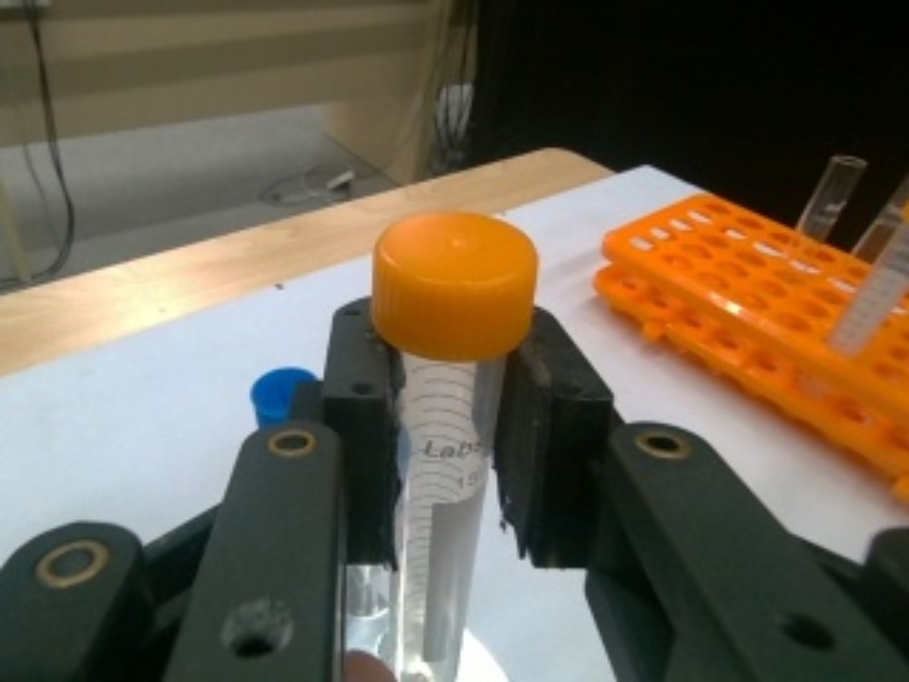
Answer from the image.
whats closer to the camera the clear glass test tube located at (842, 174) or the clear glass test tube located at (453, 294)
The clear glass test tube located at (453, 294)
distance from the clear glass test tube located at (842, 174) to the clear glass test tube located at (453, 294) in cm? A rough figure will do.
~32 centimetres
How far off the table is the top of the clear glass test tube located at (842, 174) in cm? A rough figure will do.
~11 centimetres
